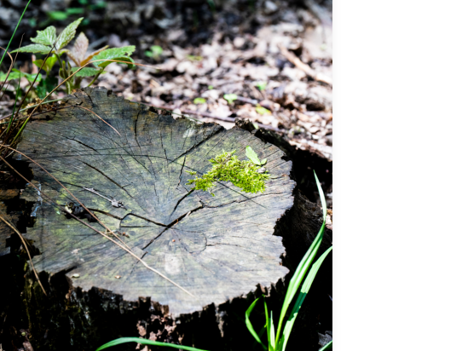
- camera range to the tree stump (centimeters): 73
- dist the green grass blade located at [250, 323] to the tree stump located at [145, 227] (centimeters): 16
